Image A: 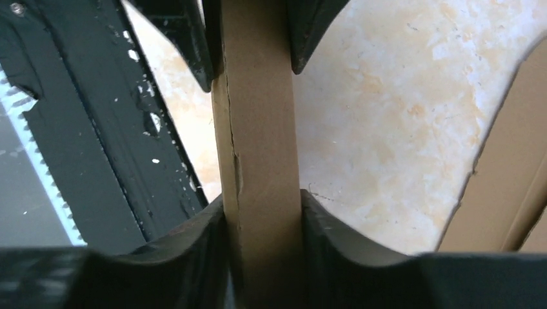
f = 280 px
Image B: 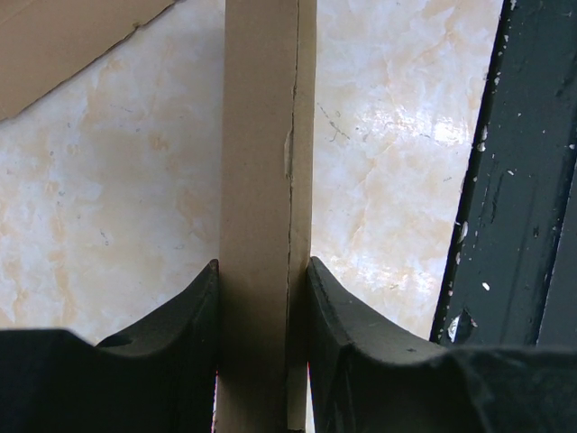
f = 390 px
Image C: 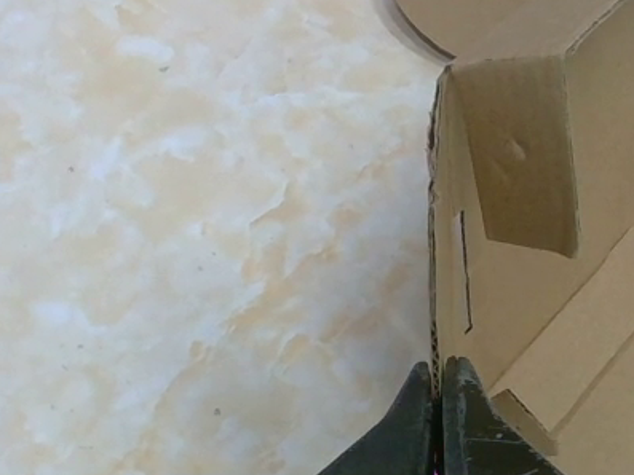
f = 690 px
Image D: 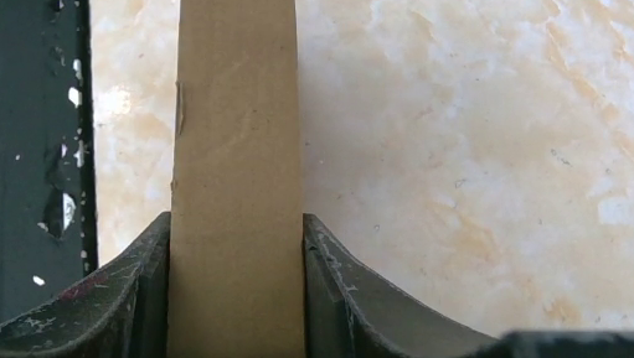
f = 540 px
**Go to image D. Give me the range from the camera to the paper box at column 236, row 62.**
5.0 in

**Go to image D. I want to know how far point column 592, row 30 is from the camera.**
11.6 in

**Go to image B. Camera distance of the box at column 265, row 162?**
4.7 in

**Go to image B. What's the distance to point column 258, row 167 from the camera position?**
4.7 in

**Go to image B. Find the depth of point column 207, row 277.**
4.7 in

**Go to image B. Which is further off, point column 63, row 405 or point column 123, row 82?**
Point column 123, row 82

